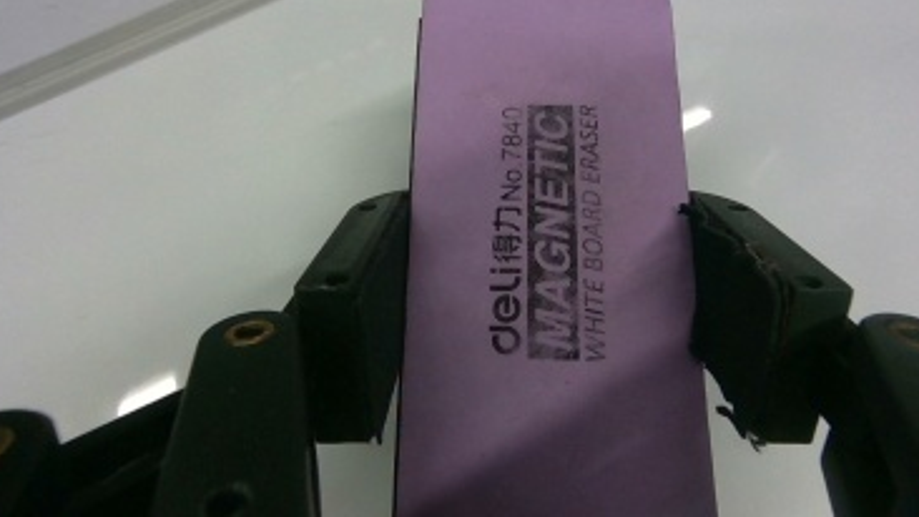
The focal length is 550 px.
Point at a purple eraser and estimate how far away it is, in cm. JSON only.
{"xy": [551, 417], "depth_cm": 7.9}
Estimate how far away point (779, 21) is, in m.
0.17
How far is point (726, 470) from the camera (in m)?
0.13
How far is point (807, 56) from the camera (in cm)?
16.9
